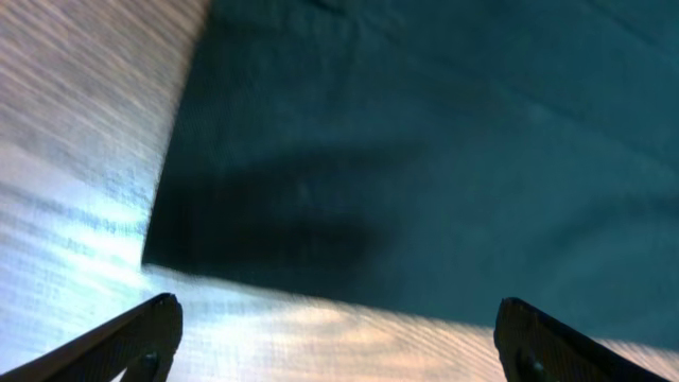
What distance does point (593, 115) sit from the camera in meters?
0.159

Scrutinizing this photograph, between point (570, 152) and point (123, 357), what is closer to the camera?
point (123, 357)

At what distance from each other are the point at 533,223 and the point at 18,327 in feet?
0.737

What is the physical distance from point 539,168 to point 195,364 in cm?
18.2

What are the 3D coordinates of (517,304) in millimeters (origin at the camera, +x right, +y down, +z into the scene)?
(45, 28, 87)

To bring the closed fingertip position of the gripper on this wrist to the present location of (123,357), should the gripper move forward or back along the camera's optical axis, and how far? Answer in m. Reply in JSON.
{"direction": "back", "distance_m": 0.025}

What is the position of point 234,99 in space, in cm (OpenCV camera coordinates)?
(-3.7, -3.2, 12.0)

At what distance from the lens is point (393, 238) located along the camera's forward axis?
6.12 inches

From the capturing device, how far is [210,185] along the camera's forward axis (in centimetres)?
12.8

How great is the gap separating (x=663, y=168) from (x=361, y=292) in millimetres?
174

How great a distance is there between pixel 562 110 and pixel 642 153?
0.198ft

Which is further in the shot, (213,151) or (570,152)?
(570,152)

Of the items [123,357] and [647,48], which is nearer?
[123,357]

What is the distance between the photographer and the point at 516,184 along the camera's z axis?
16.1 centimetres

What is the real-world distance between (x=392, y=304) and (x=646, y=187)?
5.94 inches

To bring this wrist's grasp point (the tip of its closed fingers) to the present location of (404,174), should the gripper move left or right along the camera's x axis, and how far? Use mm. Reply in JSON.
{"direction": "right", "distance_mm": 28}

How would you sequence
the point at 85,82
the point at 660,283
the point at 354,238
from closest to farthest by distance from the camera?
the point at 85,82 → the point at 354,238 → the point at 660,283

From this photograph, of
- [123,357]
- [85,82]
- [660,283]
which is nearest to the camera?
[123,357]

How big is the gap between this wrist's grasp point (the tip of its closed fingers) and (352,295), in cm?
6.8

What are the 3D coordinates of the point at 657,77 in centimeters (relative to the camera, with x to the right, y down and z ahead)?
(14.9, -5.4, 16.1)

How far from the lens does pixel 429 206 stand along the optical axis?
0.154 meters

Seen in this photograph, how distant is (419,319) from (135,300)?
13.1 centimetres

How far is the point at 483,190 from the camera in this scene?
0.518 feet

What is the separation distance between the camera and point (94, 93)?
0.109 meters

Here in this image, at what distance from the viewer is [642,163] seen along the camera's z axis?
176 millimetres

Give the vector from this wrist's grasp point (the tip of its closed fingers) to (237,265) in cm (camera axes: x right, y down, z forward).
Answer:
(-4.1, -0.3, 4.6)

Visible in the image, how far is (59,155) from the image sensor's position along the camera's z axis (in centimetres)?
11.2
